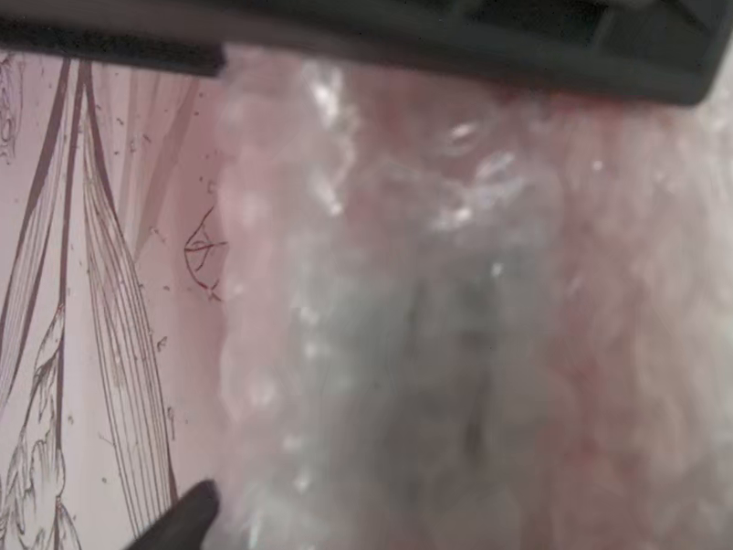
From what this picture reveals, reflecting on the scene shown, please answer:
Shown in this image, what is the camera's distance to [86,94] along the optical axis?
25.9cm

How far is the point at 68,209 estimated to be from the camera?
270 millimetres

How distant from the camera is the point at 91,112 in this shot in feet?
0.841

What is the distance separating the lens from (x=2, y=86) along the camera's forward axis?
31.7 cm

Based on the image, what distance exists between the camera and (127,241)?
23.8 centimetres

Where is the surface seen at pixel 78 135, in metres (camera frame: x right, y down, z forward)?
(-0.106, -0.053, 0.264)

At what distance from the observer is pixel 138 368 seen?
0.766ft

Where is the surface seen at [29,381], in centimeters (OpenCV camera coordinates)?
(-12.9, 3.6, 29.5)

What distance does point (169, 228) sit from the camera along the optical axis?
21.9cm

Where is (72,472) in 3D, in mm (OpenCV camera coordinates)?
(-100, 63, 268)

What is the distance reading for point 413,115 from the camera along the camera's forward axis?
67 mm

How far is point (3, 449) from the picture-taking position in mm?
314
